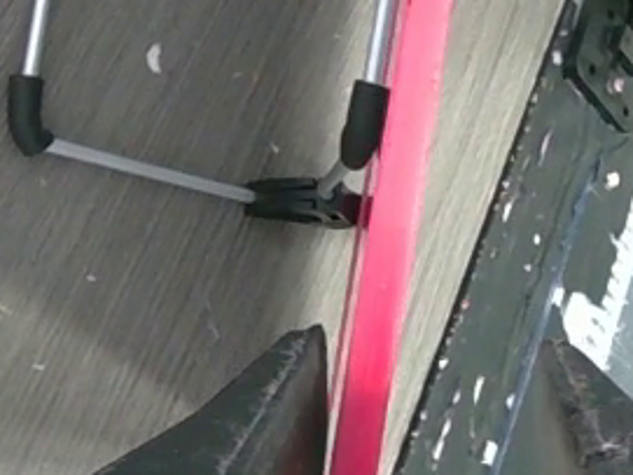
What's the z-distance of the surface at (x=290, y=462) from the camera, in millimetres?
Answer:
It's about 109 millimetres away.
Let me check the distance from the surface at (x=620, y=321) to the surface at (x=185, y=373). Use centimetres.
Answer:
29.8 centimetres
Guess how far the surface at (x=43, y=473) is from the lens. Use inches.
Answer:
Roughly 13.7 inches from the viewpoint.
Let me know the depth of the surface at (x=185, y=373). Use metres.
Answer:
0.385 metres, roughly.
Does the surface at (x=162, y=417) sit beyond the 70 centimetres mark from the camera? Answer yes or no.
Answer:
No
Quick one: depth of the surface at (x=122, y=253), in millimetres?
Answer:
Around 368 millimetres.
